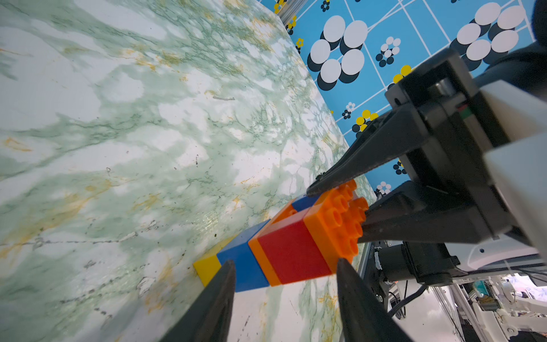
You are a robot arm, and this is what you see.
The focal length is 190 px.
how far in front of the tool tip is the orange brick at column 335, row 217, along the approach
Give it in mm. about 21 millimetres
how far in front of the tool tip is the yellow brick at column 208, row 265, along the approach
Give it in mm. about 42 millimetres
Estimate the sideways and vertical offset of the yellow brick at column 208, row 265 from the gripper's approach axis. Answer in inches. left: 2.4 inches / down: 2.2 inches
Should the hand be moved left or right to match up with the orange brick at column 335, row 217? right
